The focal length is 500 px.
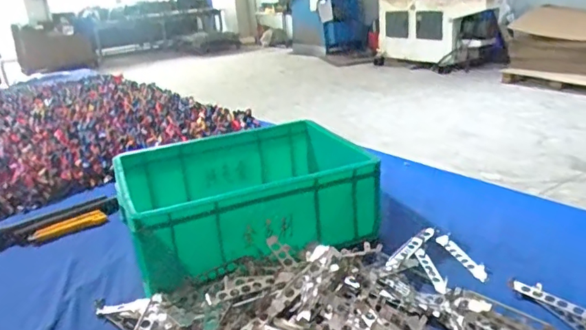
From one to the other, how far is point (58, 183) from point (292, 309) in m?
0.835

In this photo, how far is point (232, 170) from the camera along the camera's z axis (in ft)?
3.490

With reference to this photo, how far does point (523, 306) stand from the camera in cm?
66.9

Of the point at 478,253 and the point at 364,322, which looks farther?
the point at 478,253

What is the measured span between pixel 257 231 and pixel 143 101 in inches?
55.29

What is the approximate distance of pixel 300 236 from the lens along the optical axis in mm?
812

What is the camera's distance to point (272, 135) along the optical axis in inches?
42.24

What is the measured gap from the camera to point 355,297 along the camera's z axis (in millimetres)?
674

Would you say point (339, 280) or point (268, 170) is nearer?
point (339, 280)

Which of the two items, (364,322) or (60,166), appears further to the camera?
(60,166)

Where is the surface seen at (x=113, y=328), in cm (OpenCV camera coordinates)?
(-25.7, 23.4, 72.3)

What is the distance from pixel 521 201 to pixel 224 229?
0.608m

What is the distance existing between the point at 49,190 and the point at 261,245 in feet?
2.274

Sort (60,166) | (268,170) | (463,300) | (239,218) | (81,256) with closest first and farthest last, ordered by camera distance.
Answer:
(463,300), (239,218), (81,256), (268,170), (60,166)

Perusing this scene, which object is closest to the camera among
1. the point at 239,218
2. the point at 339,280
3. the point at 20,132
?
the point at 339,280

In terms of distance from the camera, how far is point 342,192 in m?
0.829

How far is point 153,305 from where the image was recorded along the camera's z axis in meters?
0.717

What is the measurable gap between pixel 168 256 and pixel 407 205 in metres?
0.490

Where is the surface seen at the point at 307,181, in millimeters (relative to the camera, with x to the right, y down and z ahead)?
(22, 26, 802)

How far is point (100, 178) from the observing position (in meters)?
1.344

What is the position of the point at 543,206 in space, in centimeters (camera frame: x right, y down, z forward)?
(48.5, 8.1, 97.7)

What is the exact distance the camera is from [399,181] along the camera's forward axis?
1.123 meters
